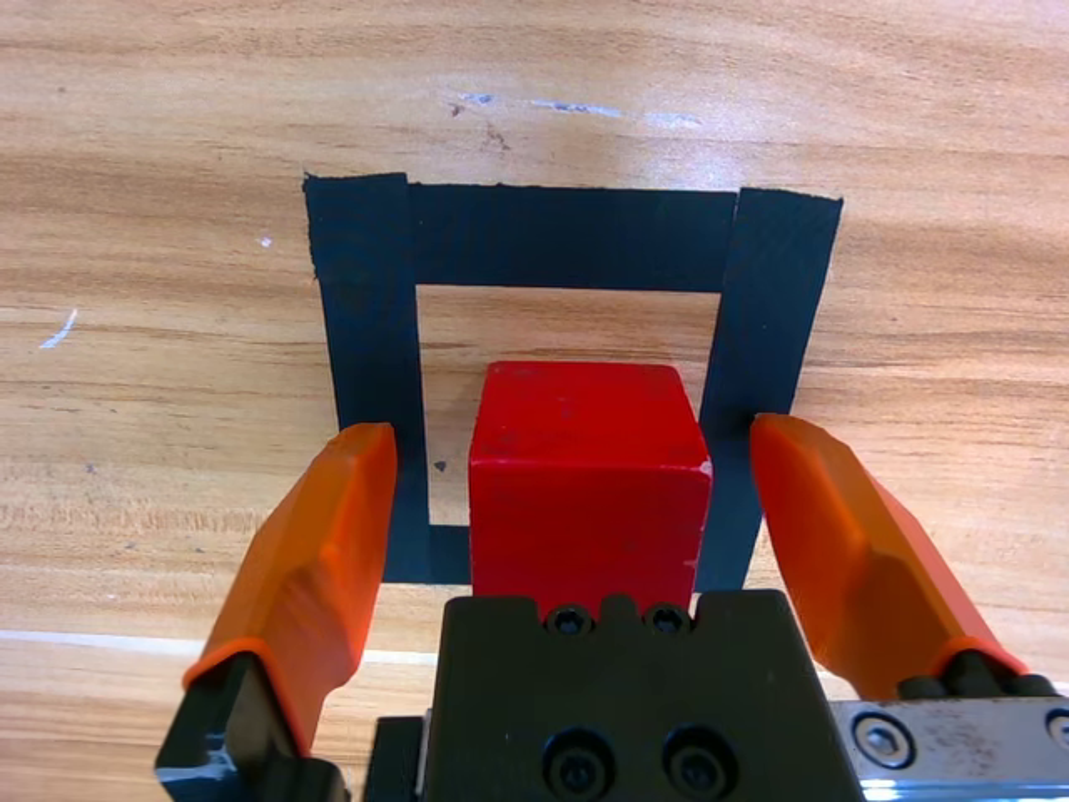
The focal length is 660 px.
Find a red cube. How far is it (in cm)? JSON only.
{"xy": [587, 480], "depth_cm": 10.7}
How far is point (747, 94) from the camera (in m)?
0.116
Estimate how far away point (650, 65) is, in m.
0.114
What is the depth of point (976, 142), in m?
0.118
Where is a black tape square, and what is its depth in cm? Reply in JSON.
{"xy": [570, 238], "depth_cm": 12.9}
